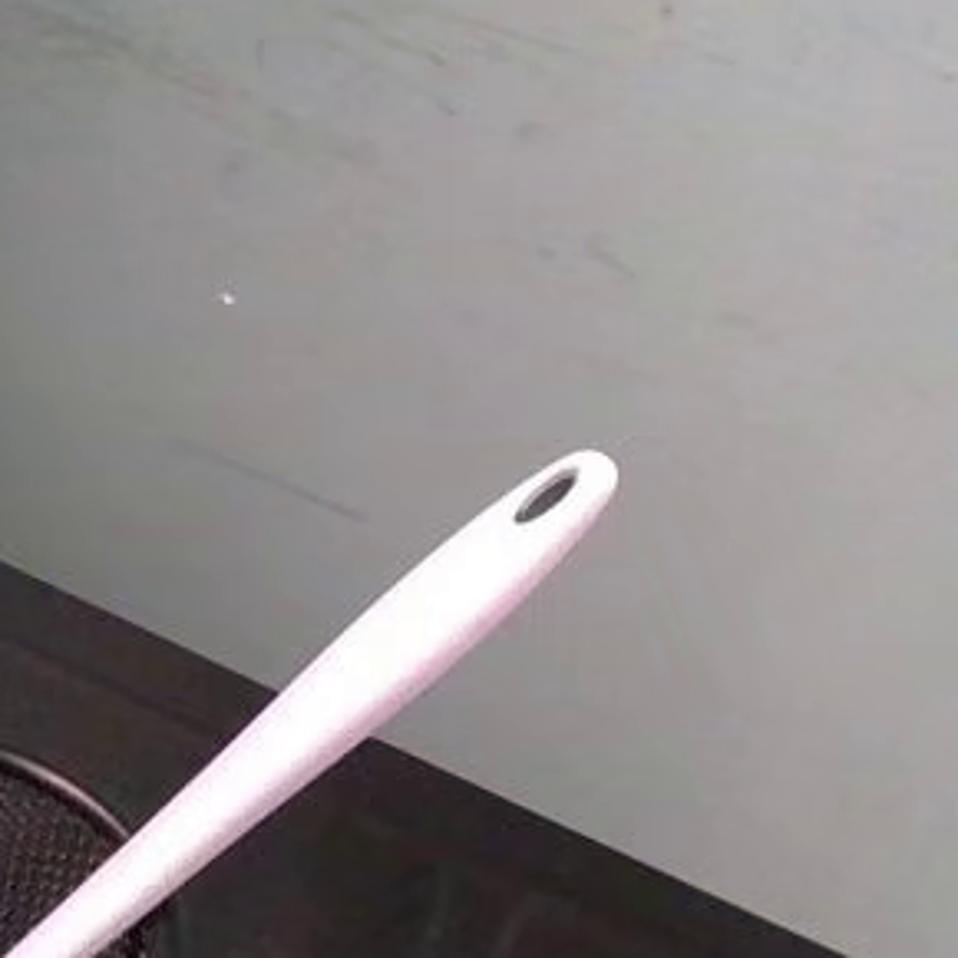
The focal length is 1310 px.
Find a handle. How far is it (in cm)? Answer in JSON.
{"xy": [493, 563], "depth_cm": 17.3}
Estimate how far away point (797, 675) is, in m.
0.714
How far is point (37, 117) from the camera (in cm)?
73.3
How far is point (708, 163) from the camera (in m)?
0.635
